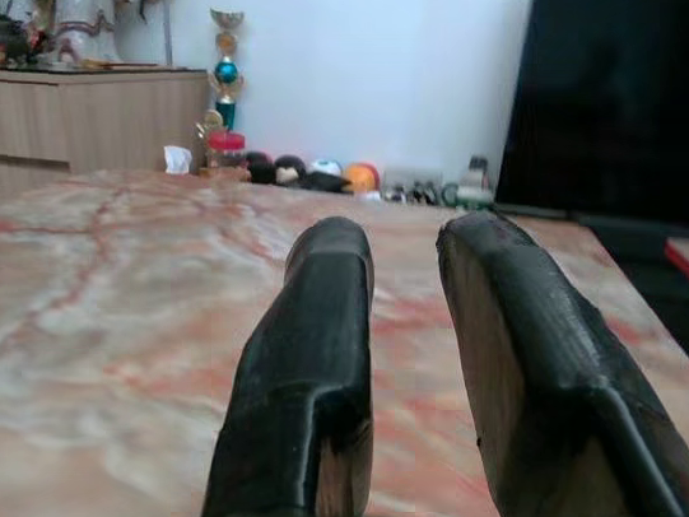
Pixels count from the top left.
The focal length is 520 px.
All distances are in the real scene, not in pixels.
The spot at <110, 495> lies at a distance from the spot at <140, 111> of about 1.074m.
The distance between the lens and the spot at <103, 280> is 0.518m.
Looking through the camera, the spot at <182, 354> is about 0.404m away.
